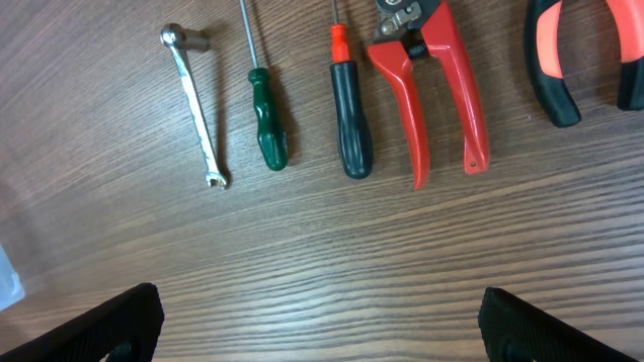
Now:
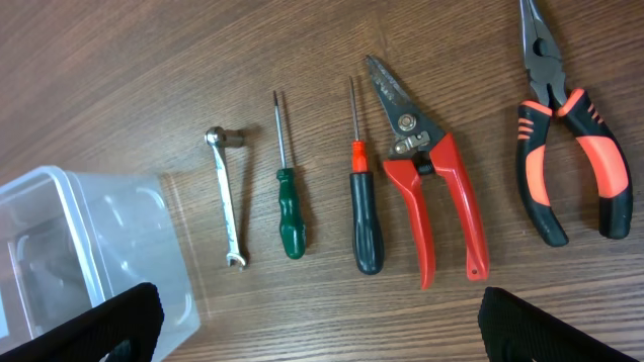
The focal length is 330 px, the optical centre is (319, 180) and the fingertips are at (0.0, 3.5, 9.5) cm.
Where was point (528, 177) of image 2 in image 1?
[539, 45]
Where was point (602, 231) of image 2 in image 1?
[621, 104]
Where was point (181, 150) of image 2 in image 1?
[141, 62]
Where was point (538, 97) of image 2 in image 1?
out of view
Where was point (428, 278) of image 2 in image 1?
[422, 177]
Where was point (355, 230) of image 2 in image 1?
[340, 131]
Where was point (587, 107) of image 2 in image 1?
out of view
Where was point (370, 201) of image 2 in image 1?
[354, 96]
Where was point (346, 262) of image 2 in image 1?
[333, 169]
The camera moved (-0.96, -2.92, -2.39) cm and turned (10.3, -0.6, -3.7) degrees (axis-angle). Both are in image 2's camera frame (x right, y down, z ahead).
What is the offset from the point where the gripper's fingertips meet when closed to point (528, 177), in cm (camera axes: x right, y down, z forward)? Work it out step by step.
In image 1: (539, 45)
Lens distortion: small
With the camera's turn undone = (539, 45) rotated by (-10.3, 0.6, 3.7) degrees = (539, 123)
Shift in y = 123 - 177 = -54 px
Pixels from centre = 123 - 180 = -57 px
Depth = (focal length · move down - pixels from centre · move ahead) / shift = (330 · (-2.92) - (-57) · (-2.39)) / (-54) = (-963.6 - 136.23) / (-54) = -1099.83 / (-54) = 20.4 cm
Right of the camera ≈ 13.1 cm
Down from the camera ≈ -0.2 cm
Offset = (right, down, depth) - fingertips = (13.1, -0.2, 20.4) - (0.0, 3.5, 9.5) = (13.1, -3.7, 10.9) cm
Would the fingertips close on that exact spot? no
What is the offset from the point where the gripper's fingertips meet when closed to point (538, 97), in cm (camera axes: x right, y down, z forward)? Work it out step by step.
In image 1: out of view, so can't triangulate
Depth by eye ≈ 19.6 cm
Right of the camera = (x - centre x) · depth / focal length = (538 - 319) · 19.6 / 330 = 13.0 cm
Down from the camera = (y - centre y) · depth / focal length = (97 - 180) · 19.6 / 330 = -4.9 cm
Offset = (right, down, depth) - fingertips = (13.0, -4.9, 19.6) - (0.0, 3.5, 9.5) = (13.0, -8.4, 10.1) cm
Would the fingertips close on that exact spot? no
